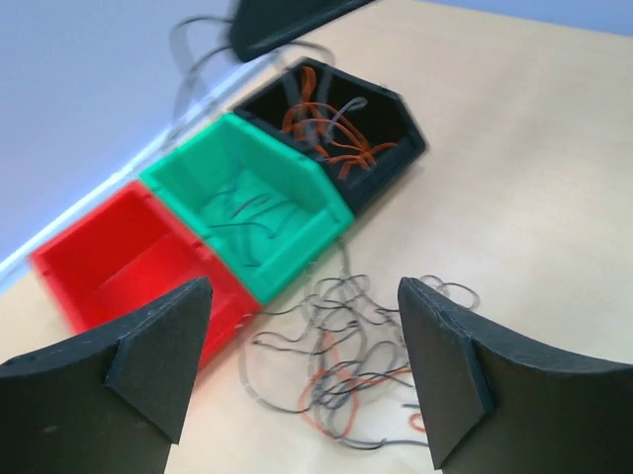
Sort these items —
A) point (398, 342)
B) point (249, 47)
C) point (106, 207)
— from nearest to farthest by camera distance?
point (249, 47) < point (398, 342) < point (106, 207)

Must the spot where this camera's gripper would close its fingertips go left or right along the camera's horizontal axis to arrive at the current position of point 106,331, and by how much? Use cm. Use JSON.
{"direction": "left", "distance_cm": 4.6}

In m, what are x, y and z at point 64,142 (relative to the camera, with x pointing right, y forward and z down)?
(-0.302, 0.455, -0.119)

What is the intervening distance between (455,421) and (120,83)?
1.746 feet

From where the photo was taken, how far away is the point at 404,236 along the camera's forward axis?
1.270 feet

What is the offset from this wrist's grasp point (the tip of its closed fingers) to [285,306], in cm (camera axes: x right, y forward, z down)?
(-2.6, 21.5, 4.4)

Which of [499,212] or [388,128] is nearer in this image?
[499,212]

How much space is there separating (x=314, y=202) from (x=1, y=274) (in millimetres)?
381

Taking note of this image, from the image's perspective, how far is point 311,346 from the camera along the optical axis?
1.113ft

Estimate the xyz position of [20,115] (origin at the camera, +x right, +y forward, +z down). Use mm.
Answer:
(-318, 408, -136)

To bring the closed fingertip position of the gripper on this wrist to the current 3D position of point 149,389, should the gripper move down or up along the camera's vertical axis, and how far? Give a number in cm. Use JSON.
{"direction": "down", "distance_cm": 2.1}

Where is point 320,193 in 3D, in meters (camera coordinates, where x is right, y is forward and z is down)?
(0.002, 0.364, -0.046)

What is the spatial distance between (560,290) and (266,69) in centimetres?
49.8

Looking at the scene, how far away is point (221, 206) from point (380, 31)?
0.390m

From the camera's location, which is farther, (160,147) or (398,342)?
(160,147)

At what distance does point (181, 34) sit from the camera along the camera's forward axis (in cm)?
50.9

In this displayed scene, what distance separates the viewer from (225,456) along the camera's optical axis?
0.301m

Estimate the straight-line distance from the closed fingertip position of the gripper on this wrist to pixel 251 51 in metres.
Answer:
0.096

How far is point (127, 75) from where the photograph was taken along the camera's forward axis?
47.7 centimetres

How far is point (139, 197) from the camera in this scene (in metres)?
0.382

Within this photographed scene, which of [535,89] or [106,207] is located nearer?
[106,207]

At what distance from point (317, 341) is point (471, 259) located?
162mm

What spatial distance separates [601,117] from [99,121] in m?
0.594

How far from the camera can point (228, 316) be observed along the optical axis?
326 millimetres

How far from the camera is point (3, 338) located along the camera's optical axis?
1.291 ft

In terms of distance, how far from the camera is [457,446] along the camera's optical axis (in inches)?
3.47

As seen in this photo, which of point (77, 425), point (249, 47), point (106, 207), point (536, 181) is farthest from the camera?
point (536, 181)
